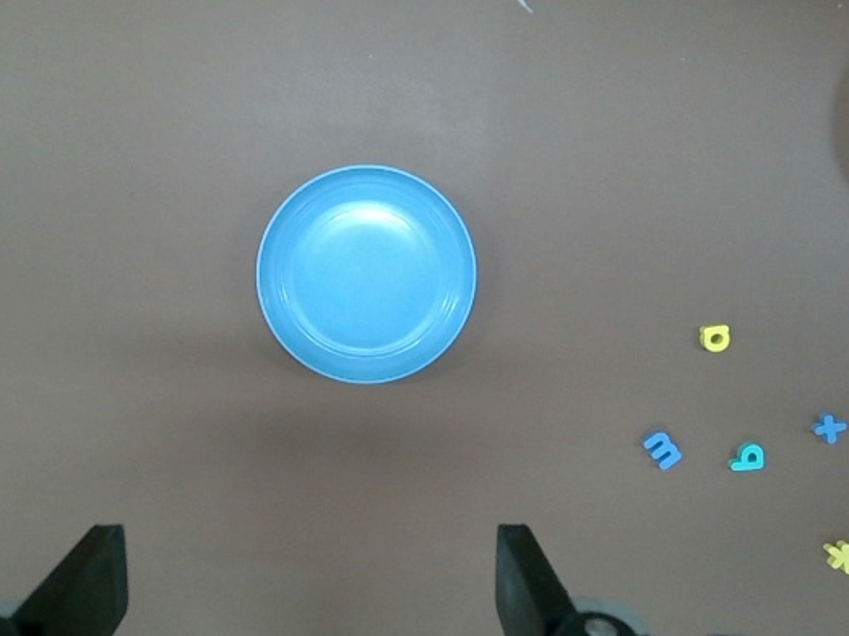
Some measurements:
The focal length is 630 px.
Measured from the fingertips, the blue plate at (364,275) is 424 millimeters away.
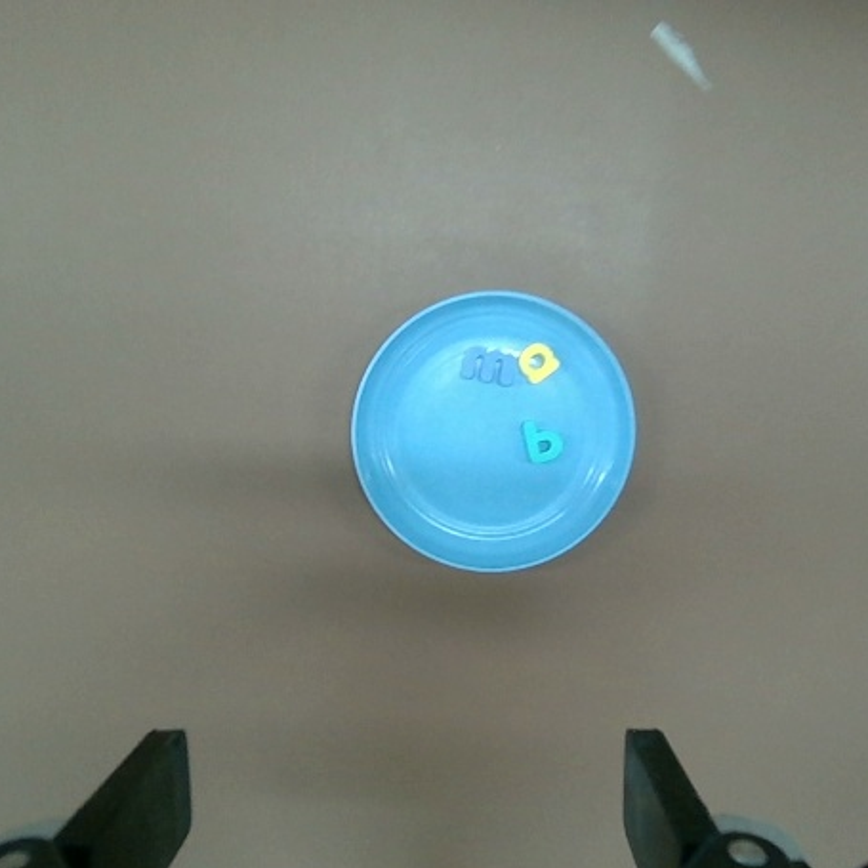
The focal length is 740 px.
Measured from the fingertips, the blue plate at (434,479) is 373 millimeters away.
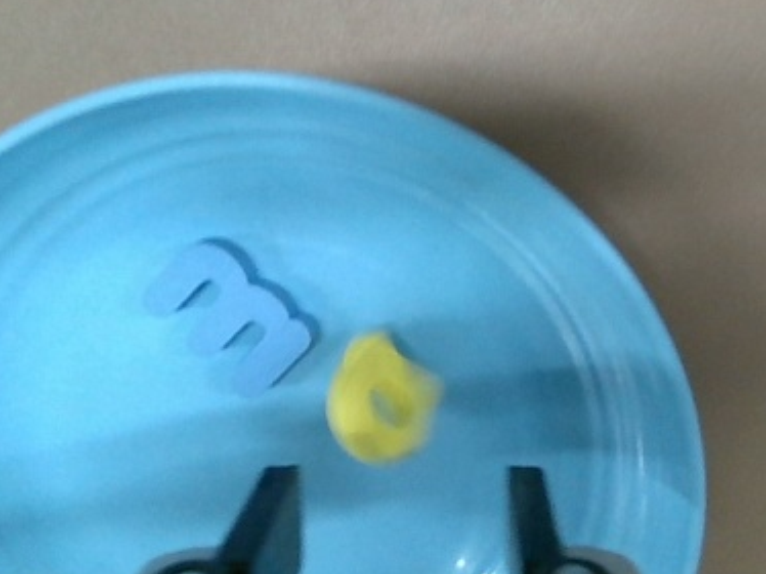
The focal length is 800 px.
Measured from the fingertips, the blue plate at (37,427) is 92 millimeters away.
